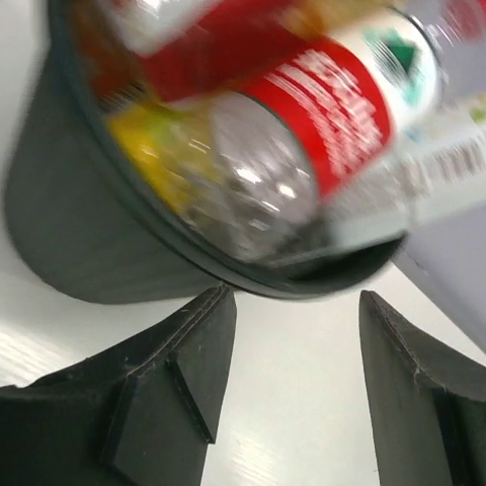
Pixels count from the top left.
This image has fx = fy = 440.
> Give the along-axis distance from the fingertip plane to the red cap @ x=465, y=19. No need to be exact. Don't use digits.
one hundred fifty-seven millimetres
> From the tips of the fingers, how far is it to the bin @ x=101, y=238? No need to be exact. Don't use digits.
one hundred thirty-five millimetres
